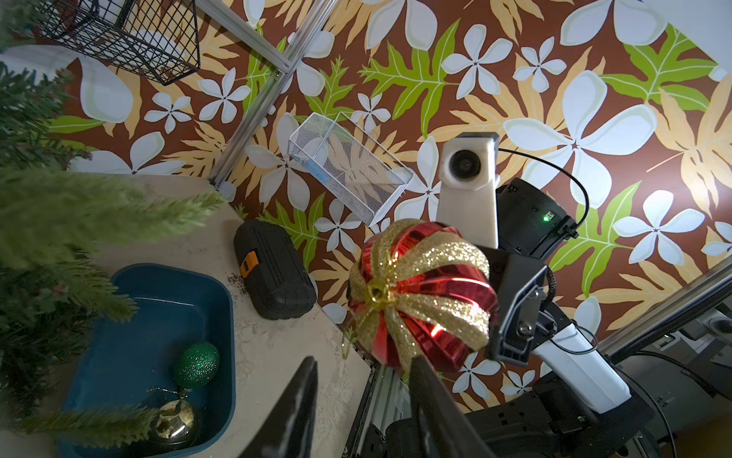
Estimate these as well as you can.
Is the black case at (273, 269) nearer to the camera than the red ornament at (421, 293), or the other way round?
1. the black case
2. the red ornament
2. the red ornament
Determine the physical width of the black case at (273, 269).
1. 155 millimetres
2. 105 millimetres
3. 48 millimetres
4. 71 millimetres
1. 155 millimetres
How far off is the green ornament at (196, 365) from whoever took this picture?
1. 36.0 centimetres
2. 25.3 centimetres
1. 36.0 centimetres
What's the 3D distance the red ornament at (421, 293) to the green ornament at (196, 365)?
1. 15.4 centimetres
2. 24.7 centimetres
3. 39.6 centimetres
3. 39.6 centimetres
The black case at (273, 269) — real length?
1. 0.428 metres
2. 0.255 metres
2. 0.255 metres
